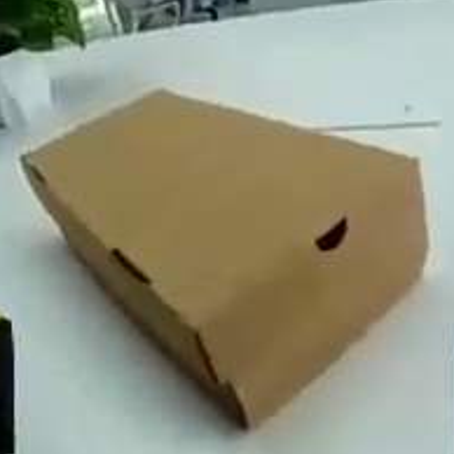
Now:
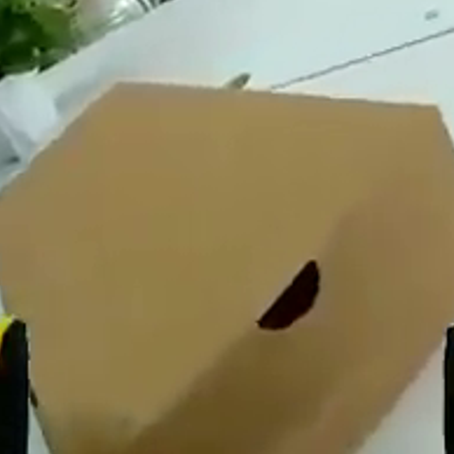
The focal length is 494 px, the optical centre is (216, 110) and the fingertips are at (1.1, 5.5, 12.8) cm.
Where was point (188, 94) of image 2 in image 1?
[221, 111]
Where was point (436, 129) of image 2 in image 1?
[414, 175]
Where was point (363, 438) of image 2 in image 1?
[333, 368]
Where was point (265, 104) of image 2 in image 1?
[286, 131]
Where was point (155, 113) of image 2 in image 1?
[192, 117]
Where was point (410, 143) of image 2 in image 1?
[397, 176]
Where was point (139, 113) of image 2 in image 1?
[178, 114]
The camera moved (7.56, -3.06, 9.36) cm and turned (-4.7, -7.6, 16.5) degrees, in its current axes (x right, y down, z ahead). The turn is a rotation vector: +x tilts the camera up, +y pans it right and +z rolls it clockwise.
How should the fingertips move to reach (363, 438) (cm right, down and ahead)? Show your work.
Match in image 1: (333, 368)
Lens distortion: too large to triangulate
Depth by eye ≈ 15.0 cm
Right of the camera ≈ 5.5 cm
Down from the camera ≈ 12.4 cm
Offset = (right, down, depth) - fingertips = (5.5, 12.4, 15.0) - (1.1, 5.5, 12.8) = (4.4, 6.9, 2.2) cm
Between the fingers? no
